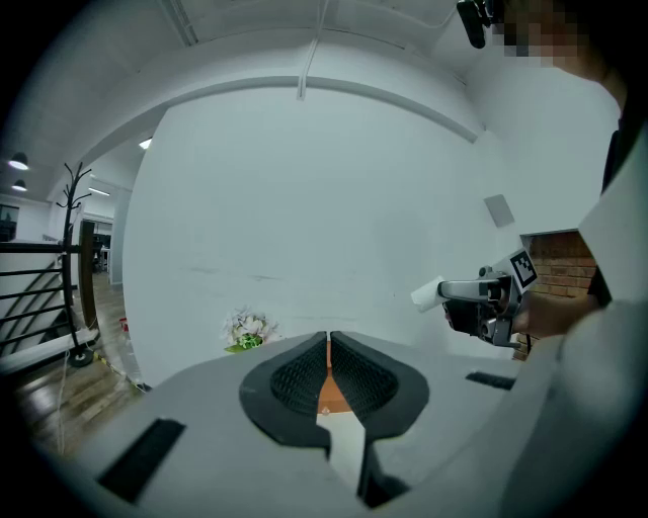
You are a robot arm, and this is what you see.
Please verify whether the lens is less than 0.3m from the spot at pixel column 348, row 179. no
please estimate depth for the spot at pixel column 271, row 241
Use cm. 60.0cm, roughly.
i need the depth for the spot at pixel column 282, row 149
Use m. 0.600m from the camera.
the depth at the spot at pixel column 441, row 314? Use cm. Depth: 66.6cm.
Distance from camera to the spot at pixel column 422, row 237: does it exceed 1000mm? no
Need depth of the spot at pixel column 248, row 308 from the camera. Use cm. It's about 53.6cm away.
